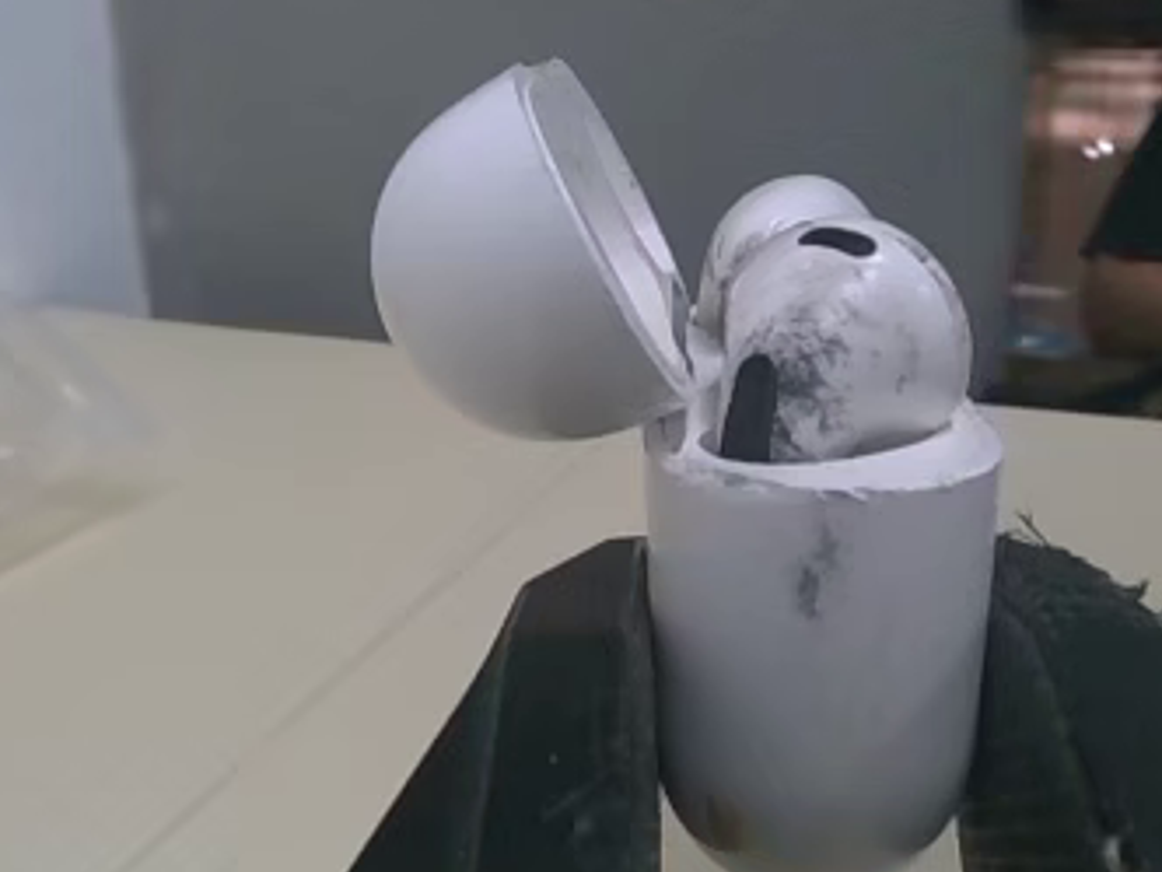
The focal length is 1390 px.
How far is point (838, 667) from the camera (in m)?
0.07
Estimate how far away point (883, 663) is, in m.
0.07
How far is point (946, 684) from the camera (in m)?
0.08
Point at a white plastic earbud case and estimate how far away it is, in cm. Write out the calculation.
Pixel: (813, 590)
Edges: (521, 68), (958, 798)
Apparent span = √((958 − 521)² + (798 − 68)²) = 851 px
Actual span ≈ 4.9 cm
Depth = focal length × actual span / apparent span = 1390 × 4.9 / 851 = 8.0 cm
